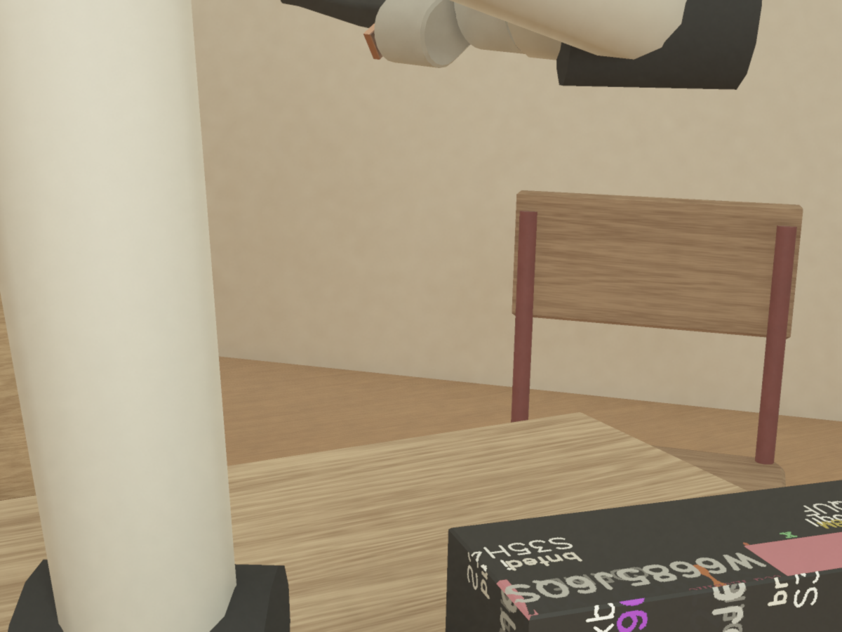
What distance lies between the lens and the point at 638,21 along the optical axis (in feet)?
1.623

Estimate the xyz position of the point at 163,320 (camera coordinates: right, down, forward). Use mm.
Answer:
(-75, 1, 317)

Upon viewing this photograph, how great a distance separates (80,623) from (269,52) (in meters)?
3.469

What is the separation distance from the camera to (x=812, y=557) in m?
0.307

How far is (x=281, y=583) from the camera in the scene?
42.0cm

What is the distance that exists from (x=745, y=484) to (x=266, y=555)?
1.006 meters

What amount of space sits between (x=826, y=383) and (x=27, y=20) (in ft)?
11.079

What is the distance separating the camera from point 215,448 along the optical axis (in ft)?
1.166

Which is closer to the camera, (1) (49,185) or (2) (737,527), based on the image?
(1) (49,185)

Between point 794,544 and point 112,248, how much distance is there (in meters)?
0.212

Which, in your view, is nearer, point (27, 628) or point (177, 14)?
point (177, 14)

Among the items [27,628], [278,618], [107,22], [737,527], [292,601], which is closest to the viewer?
[107,22]

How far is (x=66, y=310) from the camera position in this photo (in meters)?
0.306

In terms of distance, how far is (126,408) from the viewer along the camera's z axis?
0.322 metres

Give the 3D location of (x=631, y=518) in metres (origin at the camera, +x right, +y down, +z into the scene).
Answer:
(0.064, 0.062, 0.331)

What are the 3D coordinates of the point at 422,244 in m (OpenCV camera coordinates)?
(0.004, -0.241, 3.645)

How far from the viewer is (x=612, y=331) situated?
11.533ft

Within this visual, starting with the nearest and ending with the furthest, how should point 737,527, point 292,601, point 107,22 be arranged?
point 107,22
point 737,527
point 292,601

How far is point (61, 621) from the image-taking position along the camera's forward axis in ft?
1.232

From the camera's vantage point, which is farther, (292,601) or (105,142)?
(292,601)

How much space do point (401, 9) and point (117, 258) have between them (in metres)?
0.353

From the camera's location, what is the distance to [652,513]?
0.335m

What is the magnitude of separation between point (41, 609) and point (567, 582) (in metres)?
0.200
